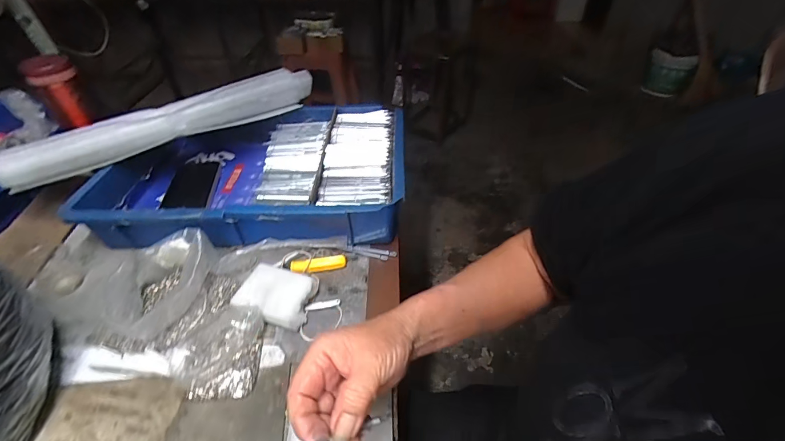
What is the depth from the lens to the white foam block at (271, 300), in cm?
42.5
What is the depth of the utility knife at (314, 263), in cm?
47.1
